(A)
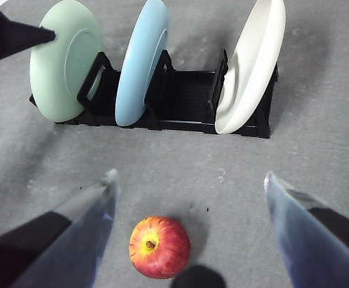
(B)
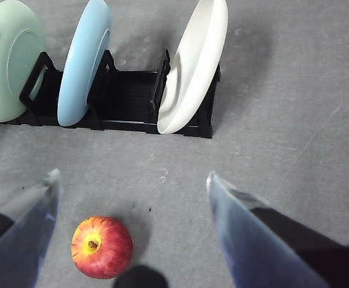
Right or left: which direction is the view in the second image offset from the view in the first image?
right

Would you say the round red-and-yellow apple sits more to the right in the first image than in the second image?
yes

